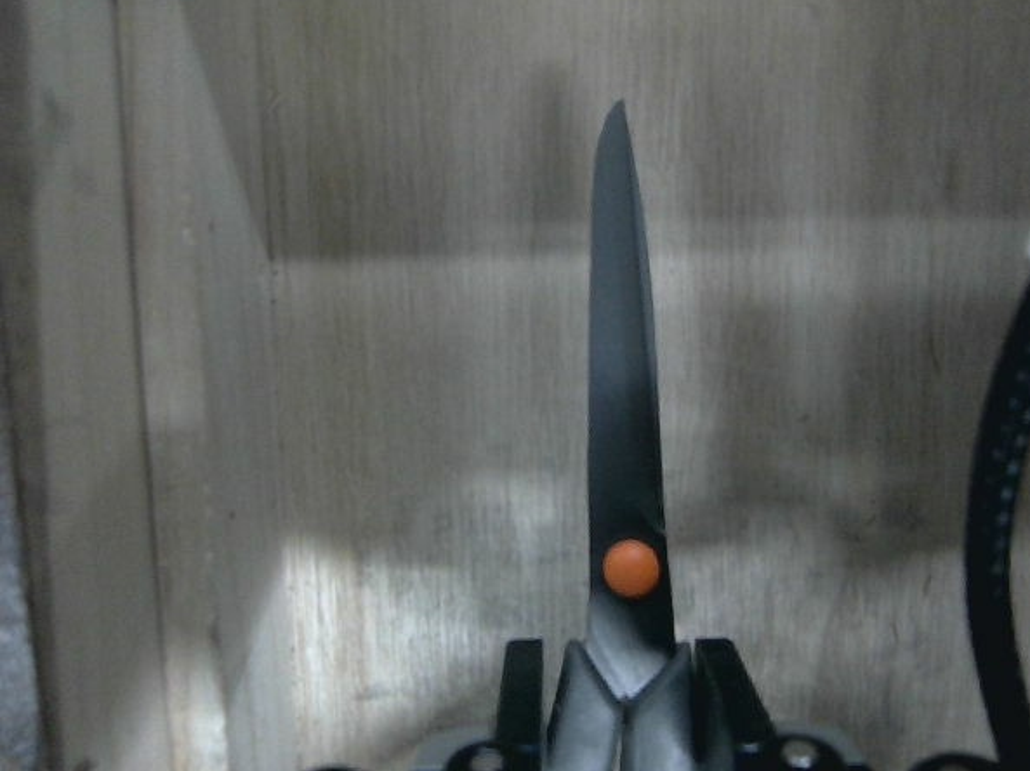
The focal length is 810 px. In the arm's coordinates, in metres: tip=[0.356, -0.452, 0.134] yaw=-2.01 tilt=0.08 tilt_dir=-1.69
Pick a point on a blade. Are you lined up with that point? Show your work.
Blade: at (631, 639)
Going straight down, the gripper lands at: (619, 677)
Error right in the picture ≈ -0.001 m
Error up in the picture ≈ 0.015 m
Picture right, in the arm's axes = (cos(yaw), sin(yaw)) = (cos(-2.01), sin(-2.01)) = (-0.425, -0.905)
Picture up, in the arm's axes = (-sin(yaw), cos(yaw)) = (0.905, -0.425)
Move = error right × picture right + error up × picture up = -0.001 × (-0.425, -0.905) + 0.015 × (0.905, -0.425) = (0.014, -0.005) m
Goal = tip + move = (0.356, -0.452) + (0.014, -0.005) = (0.370, -0.457) m
Distance to move = √(0.014² + (-0.005)²) = 0.015 m
Lined up (within 0.02 m)? 0.015 < 0.02, so yes
